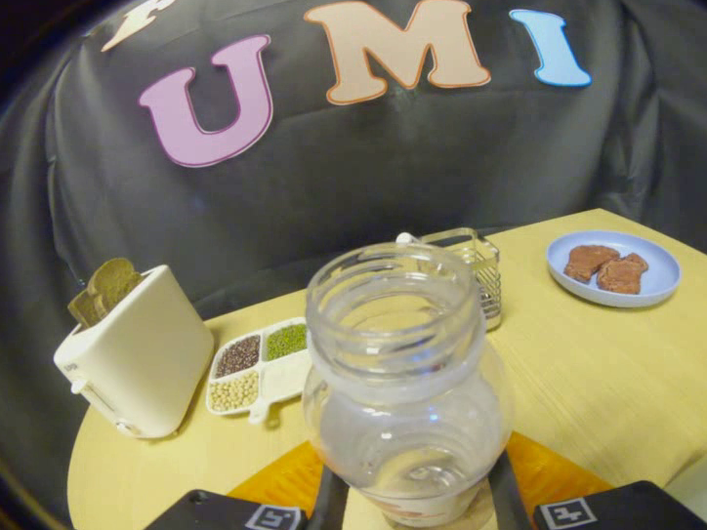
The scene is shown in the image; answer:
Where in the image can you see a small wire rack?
(480, 269)

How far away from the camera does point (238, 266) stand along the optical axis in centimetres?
64.2

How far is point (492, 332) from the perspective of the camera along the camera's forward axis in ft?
1.01

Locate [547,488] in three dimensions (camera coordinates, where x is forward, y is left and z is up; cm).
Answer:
(6.2, -5.7, -8.0)

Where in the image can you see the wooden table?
[648, 381]

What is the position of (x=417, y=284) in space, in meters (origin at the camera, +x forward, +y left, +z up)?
(0.087, -0.017, -0.006)

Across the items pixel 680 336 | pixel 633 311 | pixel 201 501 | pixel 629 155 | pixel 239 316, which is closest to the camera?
pixel 201 501

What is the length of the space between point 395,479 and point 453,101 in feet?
2.17

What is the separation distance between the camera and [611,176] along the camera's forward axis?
60.1 cm

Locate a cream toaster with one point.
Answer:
(131,353)

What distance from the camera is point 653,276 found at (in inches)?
11.67

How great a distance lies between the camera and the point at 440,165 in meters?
0.59

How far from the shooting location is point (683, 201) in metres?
0.58

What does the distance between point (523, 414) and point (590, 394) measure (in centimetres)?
6.7

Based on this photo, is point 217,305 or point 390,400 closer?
point 390,400

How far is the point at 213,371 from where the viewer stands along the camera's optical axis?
0.36m

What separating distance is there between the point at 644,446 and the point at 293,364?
351 mm

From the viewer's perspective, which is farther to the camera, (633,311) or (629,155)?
(629,155)

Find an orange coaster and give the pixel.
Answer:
[562, 473]

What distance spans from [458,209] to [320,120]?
13.46 inches

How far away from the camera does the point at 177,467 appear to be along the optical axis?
23.6cm
